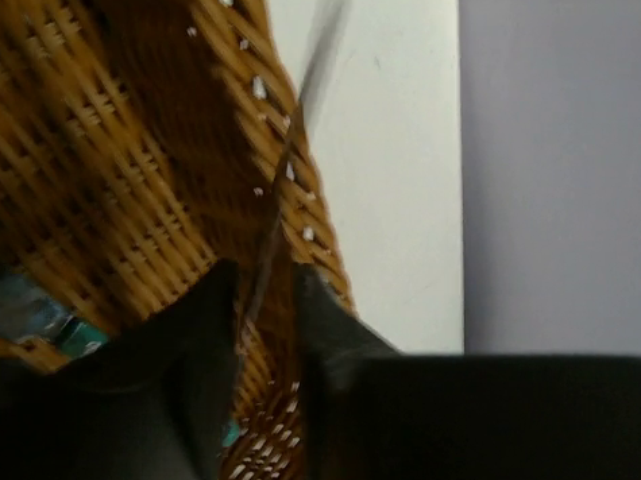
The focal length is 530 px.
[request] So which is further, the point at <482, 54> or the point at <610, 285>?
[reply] the point at <610, 285>
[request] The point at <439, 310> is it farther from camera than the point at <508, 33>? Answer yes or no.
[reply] yes
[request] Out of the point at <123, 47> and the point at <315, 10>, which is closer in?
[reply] the point at <123, 47>
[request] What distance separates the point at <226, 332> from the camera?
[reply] 0.106 m
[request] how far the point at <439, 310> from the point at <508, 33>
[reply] 0.248 m
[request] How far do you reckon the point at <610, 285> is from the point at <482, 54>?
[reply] 0.209 m
